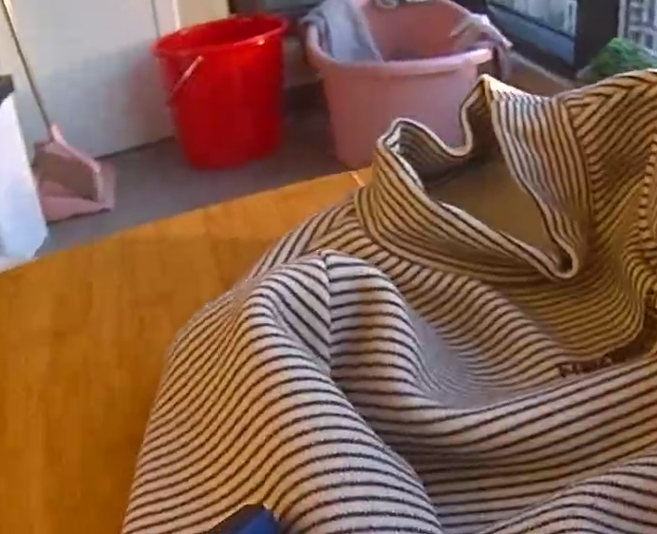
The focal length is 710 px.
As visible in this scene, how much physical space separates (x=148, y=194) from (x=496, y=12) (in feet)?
3.41

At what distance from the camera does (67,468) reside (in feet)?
0.77

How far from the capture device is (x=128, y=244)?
0.37m

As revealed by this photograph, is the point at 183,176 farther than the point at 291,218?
Yes

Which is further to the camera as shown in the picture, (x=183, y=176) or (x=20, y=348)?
(x=183, y=176)

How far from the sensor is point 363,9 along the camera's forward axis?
5.607 feet

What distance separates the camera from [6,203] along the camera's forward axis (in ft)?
4.56

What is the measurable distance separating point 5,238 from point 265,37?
2.343 ft

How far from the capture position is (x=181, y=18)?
5.961 ft

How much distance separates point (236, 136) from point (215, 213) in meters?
1.33

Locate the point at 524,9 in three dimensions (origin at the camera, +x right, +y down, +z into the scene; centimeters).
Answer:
(49.1, -69.3, 175.6)

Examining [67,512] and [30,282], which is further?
[30,282]

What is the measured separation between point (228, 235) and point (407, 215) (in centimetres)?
13.9

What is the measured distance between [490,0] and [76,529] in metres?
1.96

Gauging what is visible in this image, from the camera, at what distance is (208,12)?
1.83 metres

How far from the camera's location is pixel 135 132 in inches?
74.78

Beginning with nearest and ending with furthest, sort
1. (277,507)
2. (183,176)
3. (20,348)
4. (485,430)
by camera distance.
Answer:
(277,507) < (485,430) < (20,348) < (183,176)

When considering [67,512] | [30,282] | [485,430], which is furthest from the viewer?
[30,282]

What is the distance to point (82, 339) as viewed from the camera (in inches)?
11.82

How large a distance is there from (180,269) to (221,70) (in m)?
1.32

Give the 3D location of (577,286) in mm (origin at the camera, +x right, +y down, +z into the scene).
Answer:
(85, 6, 234)

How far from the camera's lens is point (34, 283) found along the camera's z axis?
349 mm

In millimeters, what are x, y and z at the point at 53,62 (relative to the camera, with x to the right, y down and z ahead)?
(-745, -545, 1736)
